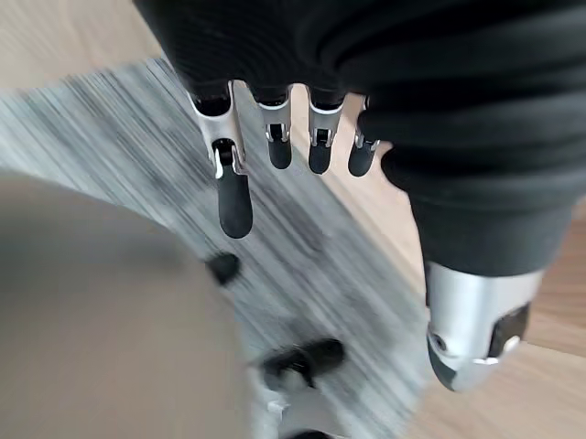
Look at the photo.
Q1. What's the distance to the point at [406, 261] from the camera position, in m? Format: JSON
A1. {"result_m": 0.628}

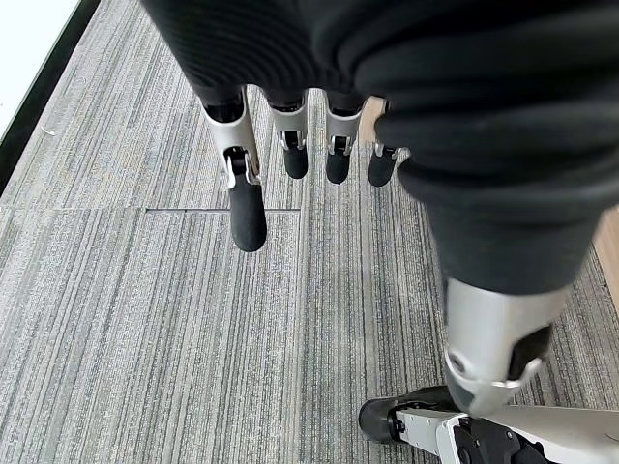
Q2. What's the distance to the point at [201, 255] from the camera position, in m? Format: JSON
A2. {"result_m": 0.562}

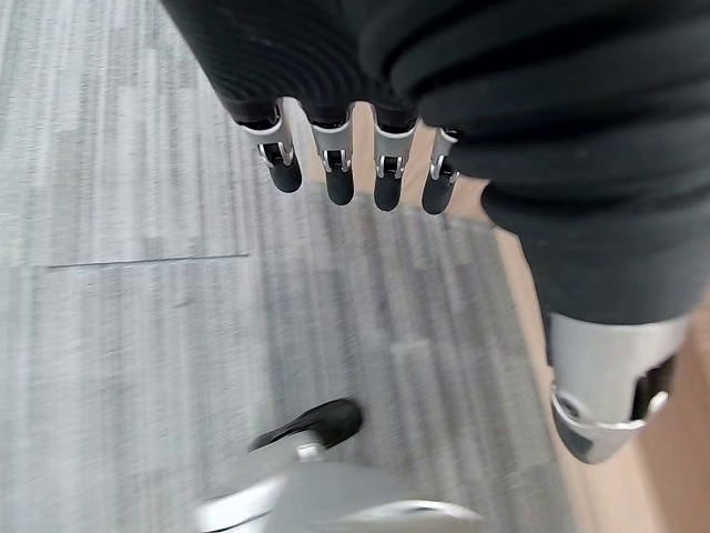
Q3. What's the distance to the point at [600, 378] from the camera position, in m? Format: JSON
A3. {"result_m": 0.104}

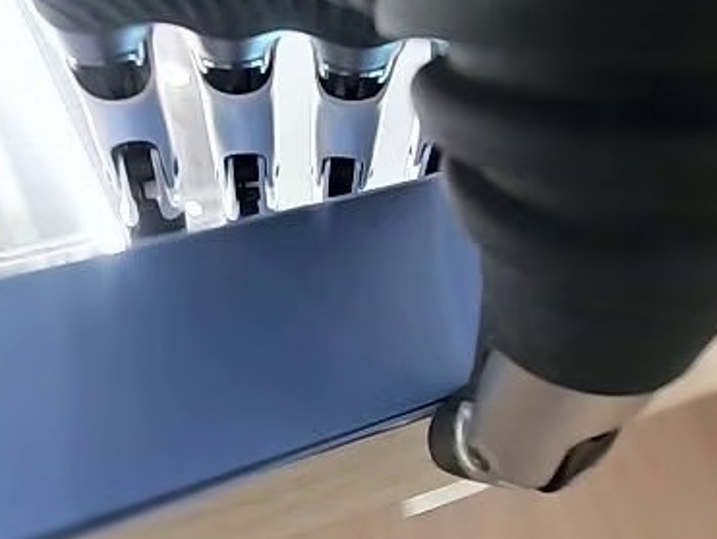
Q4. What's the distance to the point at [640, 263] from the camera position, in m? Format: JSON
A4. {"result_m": 0.068}

